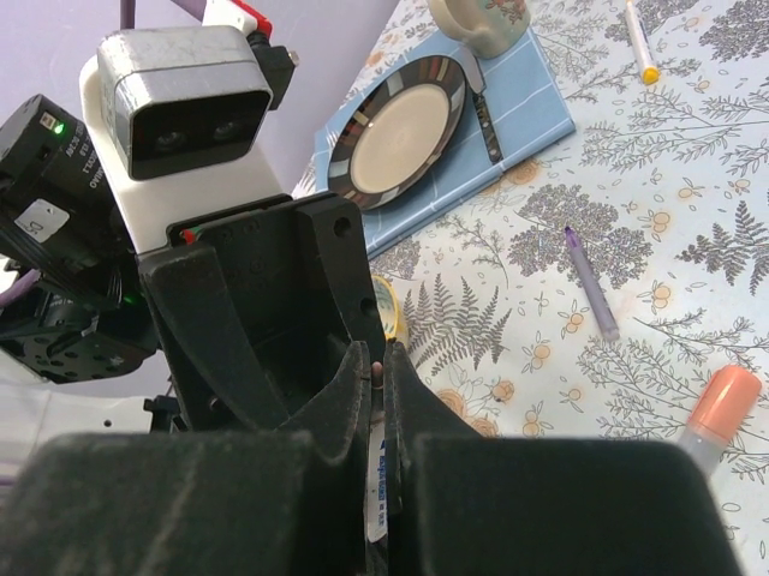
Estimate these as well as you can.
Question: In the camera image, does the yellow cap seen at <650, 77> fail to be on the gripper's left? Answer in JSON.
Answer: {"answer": "yes"}

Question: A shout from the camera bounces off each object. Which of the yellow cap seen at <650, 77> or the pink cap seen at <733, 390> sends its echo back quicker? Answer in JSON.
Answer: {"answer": "the pink cap"}

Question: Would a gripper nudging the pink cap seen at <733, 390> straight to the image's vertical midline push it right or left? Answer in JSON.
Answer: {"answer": "left"}

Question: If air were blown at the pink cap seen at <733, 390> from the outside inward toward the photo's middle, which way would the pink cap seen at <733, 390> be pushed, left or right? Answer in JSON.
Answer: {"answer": "left"}

